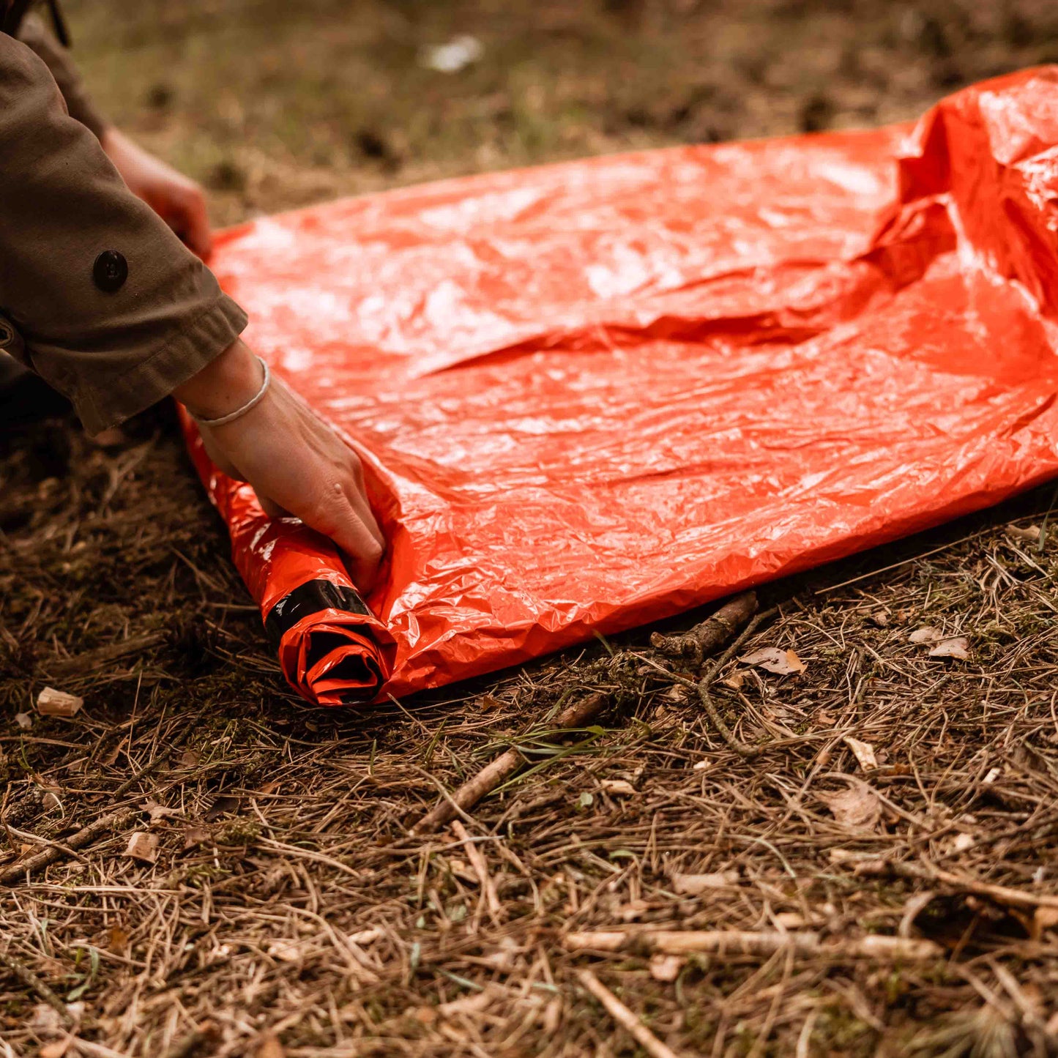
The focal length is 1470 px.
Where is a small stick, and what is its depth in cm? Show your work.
Position in the image: (751, 943)
Endpoints: (567, 939), (941, 949)
Apparent size = √((941 − 567)² + (949 − 939)²) = 374 px
Actual size ≈ 24.0 cm
Distance = focal length × actual size / apparent size = 1470 × 24.0 / 374 = 94.3 cm
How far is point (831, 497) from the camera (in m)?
1.206
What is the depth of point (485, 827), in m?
1.041
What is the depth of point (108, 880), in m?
1.051
